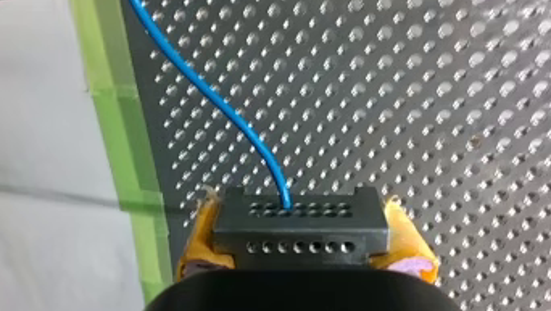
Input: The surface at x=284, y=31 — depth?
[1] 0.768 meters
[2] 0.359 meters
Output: 2
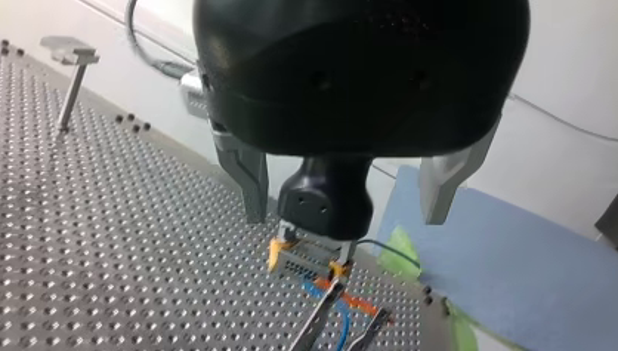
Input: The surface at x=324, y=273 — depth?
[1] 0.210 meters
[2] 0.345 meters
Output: 2
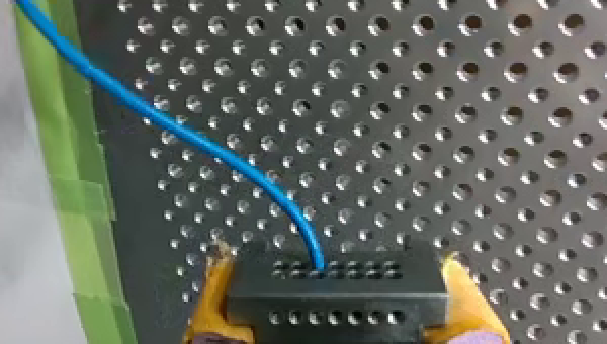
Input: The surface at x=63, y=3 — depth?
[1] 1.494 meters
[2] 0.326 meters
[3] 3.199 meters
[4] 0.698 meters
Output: 2
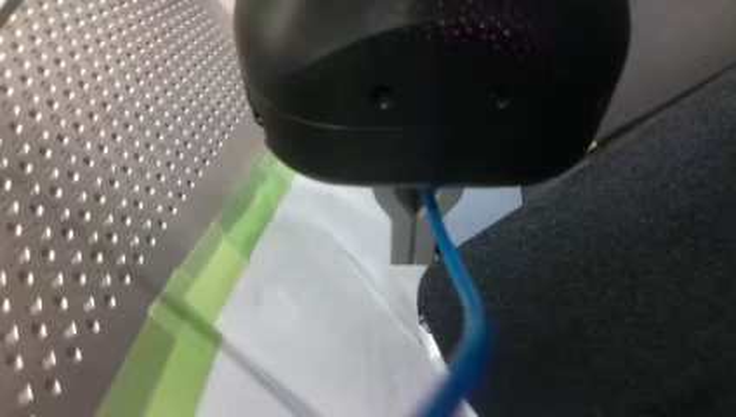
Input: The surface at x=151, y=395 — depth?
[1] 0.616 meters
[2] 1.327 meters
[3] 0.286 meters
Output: 3
